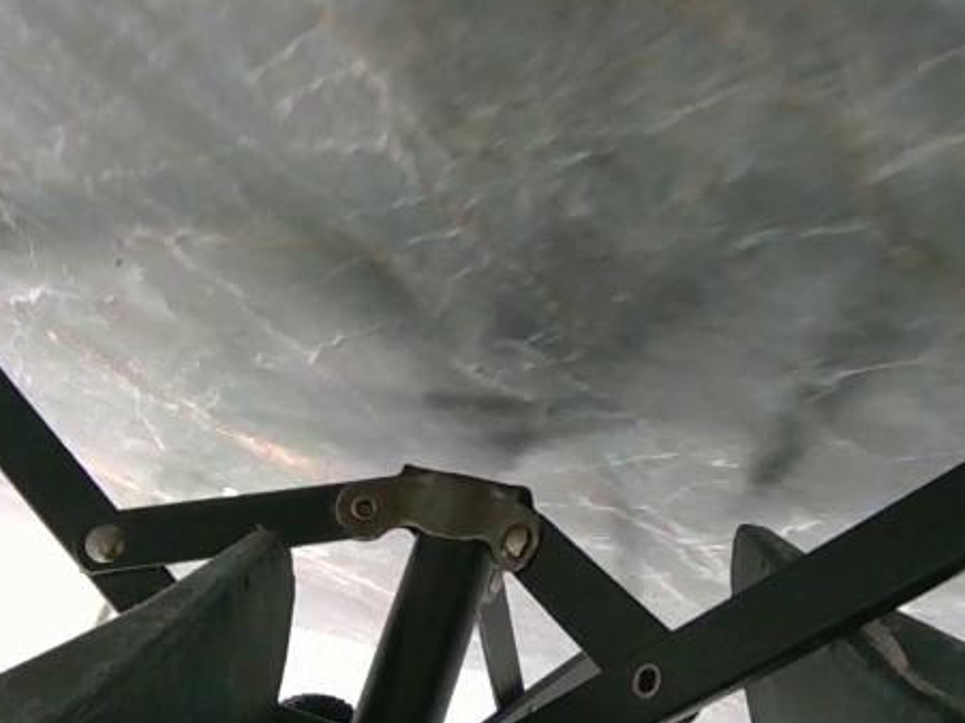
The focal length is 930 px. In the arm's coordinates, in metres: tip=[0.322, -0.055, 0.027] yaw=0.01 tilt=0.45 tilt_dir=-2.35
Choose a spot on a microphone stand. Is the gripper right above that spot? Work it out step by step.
Microphone stand: at (435, 516)
Spot straight below the gripper: (509, 539)
Gap right in the image: about -0.012 m
Gap up in the image: about 0.003 m
Image right, in the arm's axes = (cos(yaw), sin(yaw)) = (cos(0.01), sin(0.01)) = (1.000, 0.010)
Image up, in the arm's axes = (-sin(yaw), cos(yaw)) = (-0.010, 1.000)
Move = gap right * image right + gap up * image up = -0.012 * (1.000, 0.010) + 0.003 * (-0.010, 1.000) = (-0.012, 0.003) m
Goal = tip + move = (0.322, -0.055) + (-0.012, 0.003) = (0.310, -0.052) m
Distance to move = sqrt((-0.012)^2 + 0.003^2) = 0.012 m
Lined up (within 0.02 m)? 0.012 < 0.02, so yes
